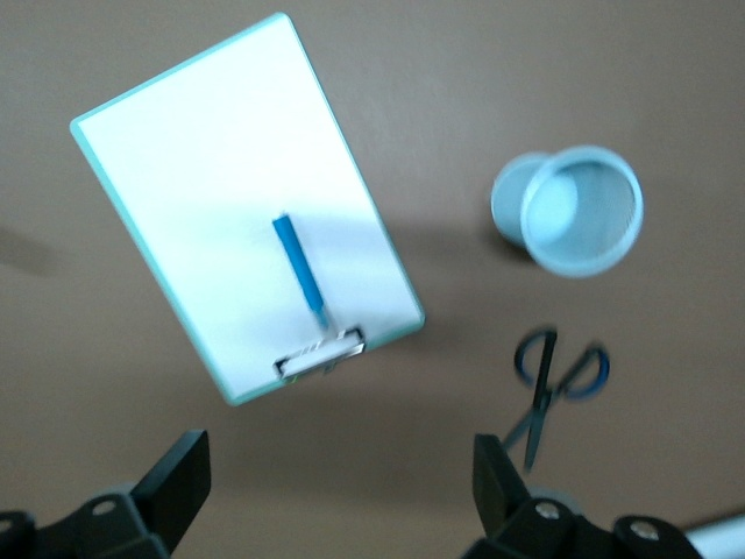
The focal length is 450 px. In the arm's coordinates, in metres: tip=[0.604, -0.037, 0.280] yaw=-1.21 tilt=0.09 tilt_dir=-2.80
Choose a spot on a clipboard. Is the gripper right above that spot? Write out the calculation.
Clipboard: pixel (245, 221)
Spot straight below the gripper: (361, 282)
Error right in the picture ≈ -0.110 m
Error up in the picture ≈ 0.061 m
Picture right, in the arm's axes = (cos(yaw), sin(yaw)) = (cos(-1.21), sin(-1.21)) = (0.353, -0.936)
Picture up, in the arm's axes = (-sin(yaw), cos(yaw)) = (0.936, 0.353)
Move = error right × picture right + error up × picture up = -0.110 × (0.353, -0.936) + 0.061 × (0.936, 0.353) = (0.018, 0.124) m
Target = tip + move = (0.604, -0.037) + (0.018, 0.124) = (0.622, 0.087) m
Distance to move = √(0.018² + 0.124²) = 0.125 m
Lined up (within 0.02 m)? 0.125 ≥ 0.02, so no
